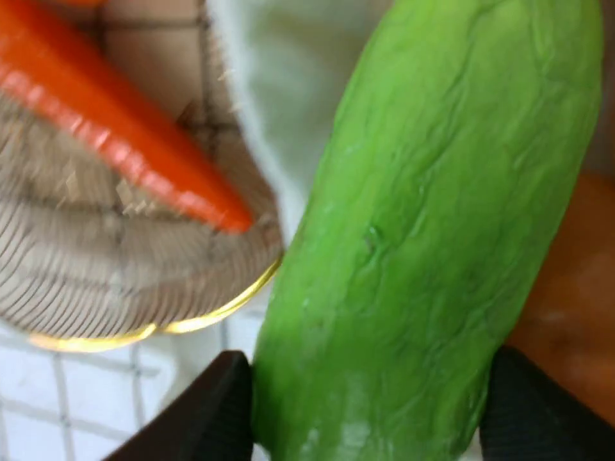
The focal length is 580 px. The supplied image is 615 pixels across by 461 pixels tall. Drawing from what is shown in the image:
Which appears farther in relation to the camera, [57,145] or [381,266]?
[57,145]

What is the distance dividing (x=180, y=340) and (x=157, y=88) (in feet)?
0.34

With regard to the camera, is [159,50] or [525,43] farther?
[159,50]

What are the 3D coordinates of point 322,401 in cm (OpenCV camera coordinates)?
(0.2, 2.7, 9.3)

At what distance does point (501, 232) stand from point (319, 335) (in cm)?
3.3

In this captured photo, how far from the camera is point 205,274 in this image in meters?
0.24

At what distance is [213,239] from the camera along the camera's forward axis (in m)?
0.24

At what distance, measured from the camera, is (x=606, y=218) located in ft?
0.48

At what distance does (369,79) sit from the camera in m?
0.09

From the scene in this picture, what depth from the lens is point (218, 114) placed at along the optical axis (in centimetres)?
22.5

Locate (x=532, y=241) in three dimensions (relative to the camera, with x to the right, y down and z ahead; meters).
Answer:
(0.036, 0.002, 0.092)

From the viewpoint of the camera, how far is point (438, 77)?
0.08 m

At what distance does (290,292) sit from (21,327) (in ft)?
0.73

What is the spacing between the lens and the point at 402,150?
0.09m

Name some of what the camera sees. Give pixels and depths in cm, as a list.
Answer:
- gourd [436,243]: 8.7 cm

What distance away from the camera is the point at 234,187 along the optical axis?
226mm

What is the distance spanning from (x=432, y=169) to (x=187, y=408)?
50 millimetres
